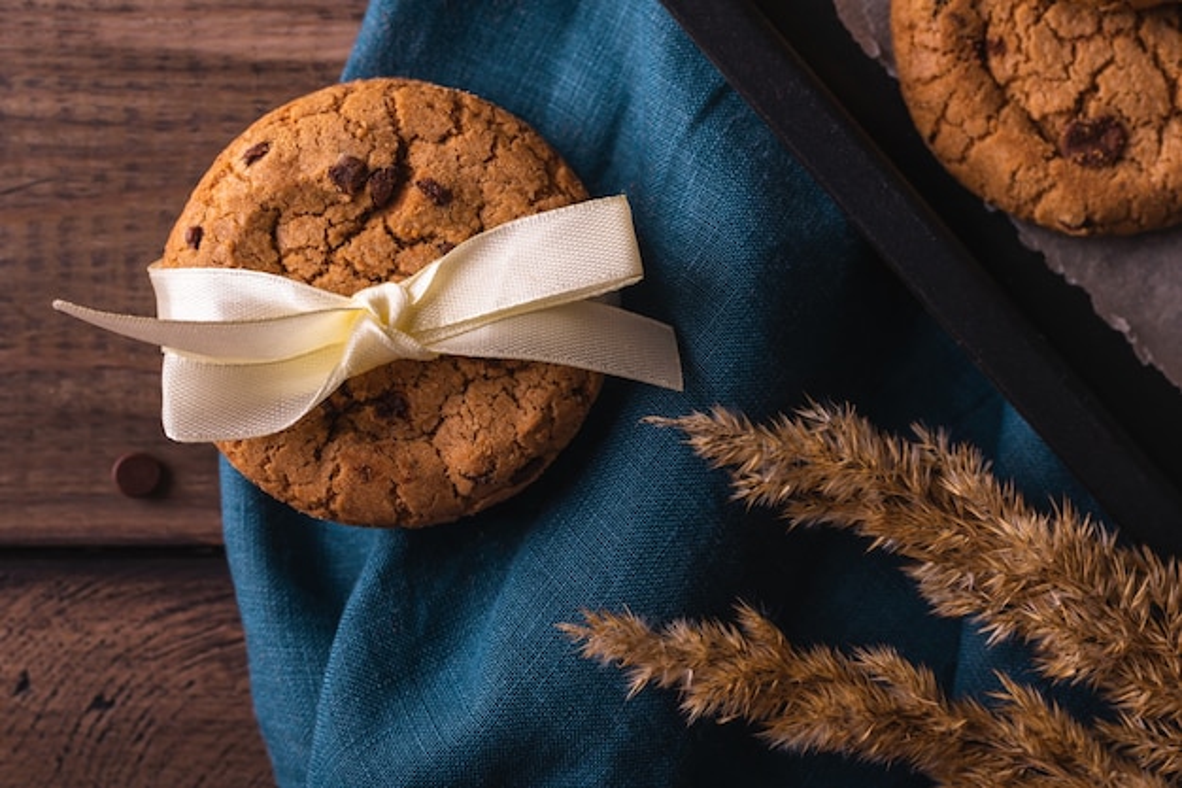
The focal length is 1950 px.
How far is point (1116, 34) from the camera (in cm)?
31.2
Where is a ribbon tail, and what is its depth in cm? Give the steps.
Location: (227, 335)
Opposite edges: (53, 305), (348, 335)
Apparent size = sqrt((348 - 53)^2 + (335 - 305)^2) = 297 px
Real size: about 4.6 cm
Distance from the camera = focal length * real size / apparent size = 1950 * 4.6 / 297 = 30.2 cm
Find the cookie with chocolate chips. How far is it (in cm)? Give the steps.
Location: (376, 231)
Opposite edges: (342, 84), (440, 522)
Apparent size = sqrt((440 - 342)^2 + (522 - 84)^2) = 449 px
Real size: about 7.2 cm
Distance from the camera = focal length * real size / apparent size = 1950 * 7.2 / 449 = 31.3 cm
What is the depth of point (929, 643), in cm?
35.1
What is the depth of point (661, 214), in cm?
33.1
